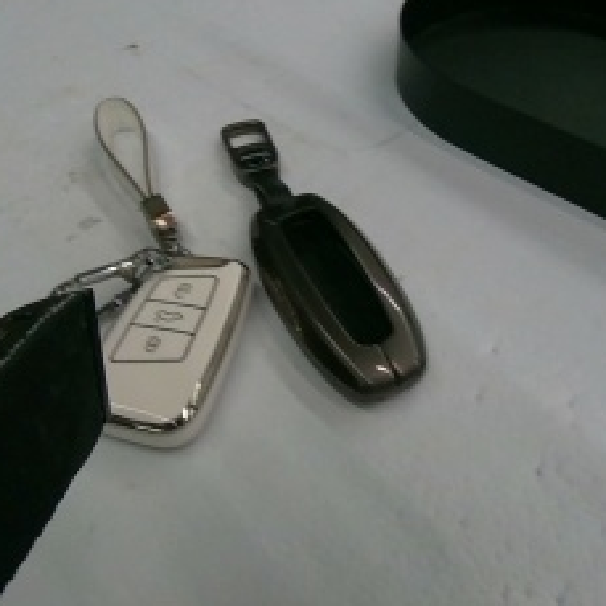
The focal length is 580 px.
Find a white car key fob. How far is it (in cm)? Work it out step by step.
Location: (168, 342)
Edges: (112, 327), (225, 365)
Span in pixels = √((225 − 112)² + (365 − 327)²) = 119 px
Physical span ≈ 3.9 cm
Distance = focal length × physical span / span in pixels = 580 × 3.9 / 119 = 19.0 cm
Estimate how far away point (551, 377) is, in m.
0.183
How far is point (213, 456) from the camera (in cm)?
16.5
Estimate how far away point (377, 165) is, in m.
0.253
